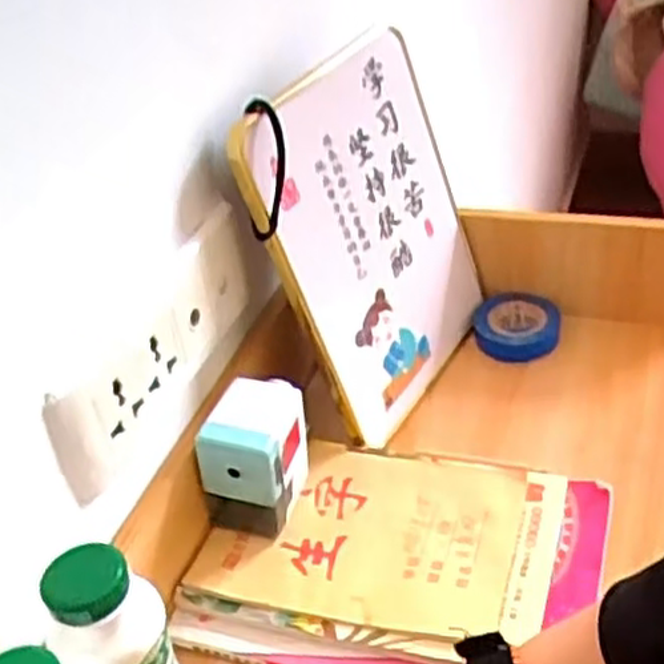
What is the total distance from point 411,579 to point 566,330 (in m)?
0.271

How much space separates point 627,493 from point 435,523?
13.7 cm

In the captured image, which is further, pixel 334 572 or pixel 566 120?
pixel 566 120

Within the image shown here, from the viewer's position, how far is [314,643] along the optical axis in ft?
1.634

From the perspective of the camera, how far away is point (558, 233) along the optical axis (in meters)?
0.671

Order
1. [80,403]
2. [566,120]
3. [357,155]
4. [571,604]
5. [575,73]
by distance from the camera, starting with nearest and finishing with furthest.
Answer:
1. [80,403]
2. [571,604]
3. [357,155]
4. [575,73]
5. [566,120]

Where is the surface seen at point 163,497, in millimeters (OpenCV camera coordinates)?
(-93, 91, 500)

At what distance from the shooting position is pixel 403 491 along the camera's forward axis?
0.565 m

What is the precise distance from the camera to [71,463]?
44.2 cm

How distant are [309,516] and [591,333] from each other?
280 millimetres

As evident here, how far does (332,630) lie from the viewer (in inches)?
19.68

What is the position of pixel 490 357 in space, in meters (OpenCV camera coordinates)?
(0.122, 0.019, 0.690)

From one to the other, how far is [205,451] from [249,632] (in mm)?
106

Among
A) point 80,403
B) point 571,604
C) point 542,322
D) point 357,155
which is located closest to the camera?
point 80,403

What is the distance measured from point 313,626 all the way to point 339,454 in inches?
5.18

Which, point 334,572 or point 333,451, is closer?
point 334,572

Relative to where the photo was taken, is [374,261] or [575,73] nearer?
[374,261]

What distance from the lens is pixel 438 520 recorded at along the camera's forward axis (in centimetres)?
54.6

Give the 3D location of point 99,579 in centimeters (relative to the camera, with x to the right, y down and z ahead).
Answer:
(-10.1, 10.7, 39.3)

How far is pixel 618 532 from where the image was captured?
57.6 cm

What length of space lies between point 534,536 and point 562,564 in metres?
0.023

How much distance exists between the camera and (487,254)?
0.692 metres

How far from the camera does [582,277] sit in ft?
2.262
